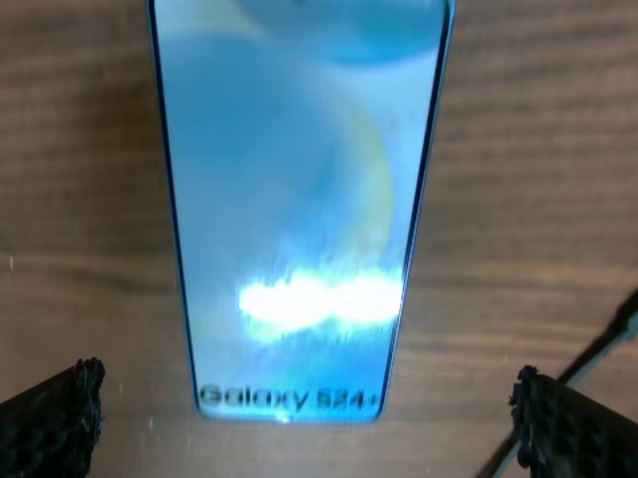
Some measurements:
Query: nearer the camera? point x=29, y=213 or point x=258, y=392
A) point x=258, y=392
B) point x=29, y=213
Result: B
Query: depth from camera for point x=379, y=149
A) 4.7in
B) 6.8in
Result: A
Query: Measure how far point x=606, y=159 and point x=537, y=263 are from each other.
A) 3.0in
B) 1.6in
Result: B
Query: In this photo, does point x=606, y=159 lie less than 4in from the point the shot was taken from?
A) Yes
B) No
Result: B
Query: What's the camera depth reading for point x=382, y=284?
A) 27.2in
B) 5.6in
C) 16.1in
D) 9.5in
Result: B
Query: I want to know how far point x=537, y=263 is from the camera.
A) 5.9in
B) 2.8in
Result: A
